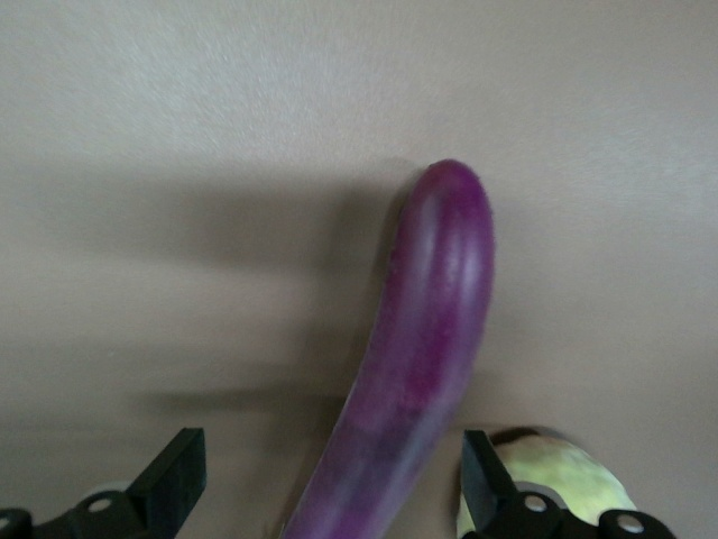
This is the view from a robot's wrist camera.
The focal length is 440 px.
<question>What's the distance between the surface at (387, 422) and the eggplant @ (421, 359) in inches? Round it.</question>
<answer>1</answer>
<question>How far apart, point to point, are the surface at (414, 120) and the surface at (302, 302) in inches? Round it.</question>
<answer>3</answer>
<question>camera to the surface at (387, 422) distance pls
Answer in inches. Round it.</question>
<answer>6</answer>
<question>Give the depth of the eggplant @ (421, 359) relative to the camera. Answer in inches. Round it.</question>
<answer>6</answer>
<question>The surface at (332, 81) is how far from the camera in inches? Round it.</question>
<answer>6</answer>
